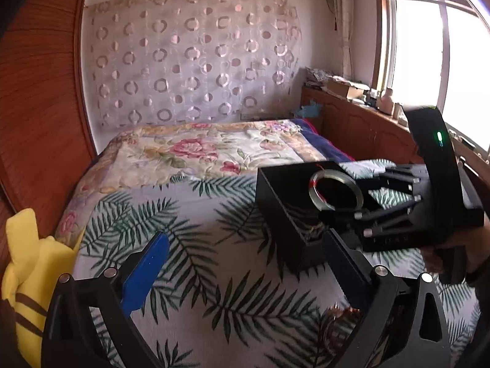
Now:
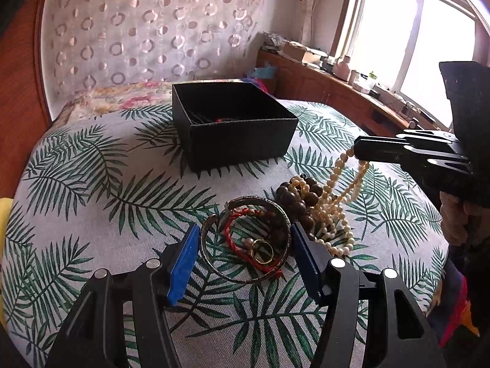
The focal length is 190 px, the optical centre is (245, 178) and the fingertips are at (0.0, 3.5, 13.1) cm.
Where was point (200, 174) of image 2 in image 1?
[300, 276]
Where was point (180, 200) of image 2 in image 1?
[285, 307]
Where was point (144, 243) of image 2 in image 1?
[255, 350]
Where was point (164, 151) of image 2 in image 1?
[257, 247]
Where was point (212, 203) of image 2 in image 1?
[314, 306]
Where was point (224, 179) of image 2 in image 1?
[321, 279]
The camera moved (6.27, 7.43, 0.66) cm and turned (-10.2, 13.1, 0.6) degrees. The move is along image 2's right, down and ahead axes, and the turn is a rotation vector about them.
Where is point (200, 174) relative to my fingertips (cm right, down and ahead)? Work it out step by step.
In image 1: (300, 276)
Lens distortion: too large to triangulate
Estimated depth: about 19.6 cm
Right of the camera = (x - centre x) * depth / focal length = (200 - 245) * 19.6 / 190 = -4.6 cm
Down from the camera = (y - centre y) * depth / focal length = (174 - 178) * 19.6 / 190 = -0.4 cm
From the fingertips = (right, down, depth) - fingertips = (-4.6, -0.4, 19.6) - (0.0, 3.5, 13.1) = (-4.6, -3.9, 6.5) cm
If I closed now, would that point be between the fingertips? no
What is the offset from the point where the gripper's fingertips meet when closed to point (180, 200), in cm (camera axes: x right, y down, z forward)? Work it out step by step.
In image 1: (285, 307)
Lens distortion: too large to triangulate
Estimated depth: about 16.7 cm
Right of the camera: about -6.0 cm
Down from the camera: about 2.1 cm
From the fingertips = (right, down, depth) - fingertips = (-6.0, 2.1, 16.7) - (0.0, 3.5, 13.1) = (-6.0, -1.4, 3.6) cm
If I closed now, would that point be between the fingertips? no
